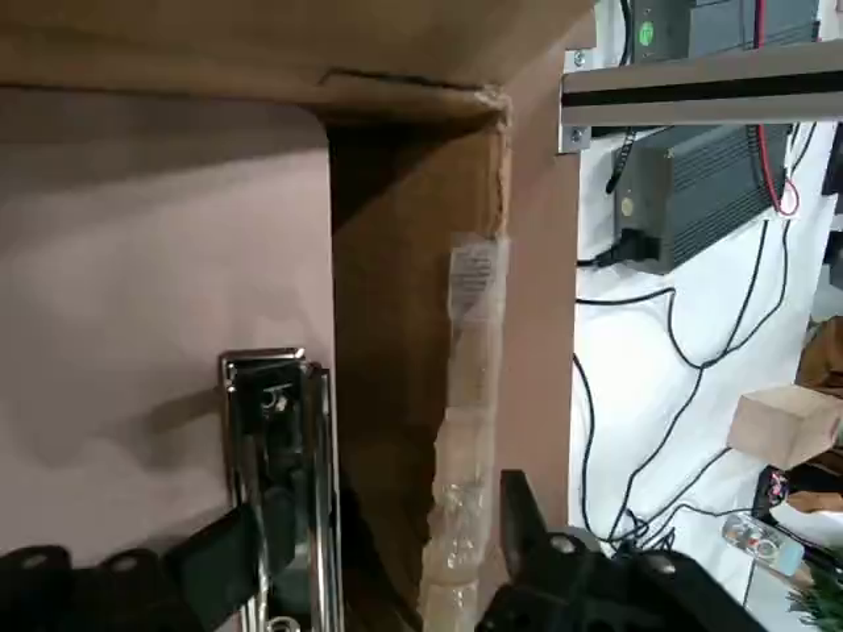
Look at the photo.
pixel of the clip	<283, 487>
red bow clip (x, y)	red bow clip not found
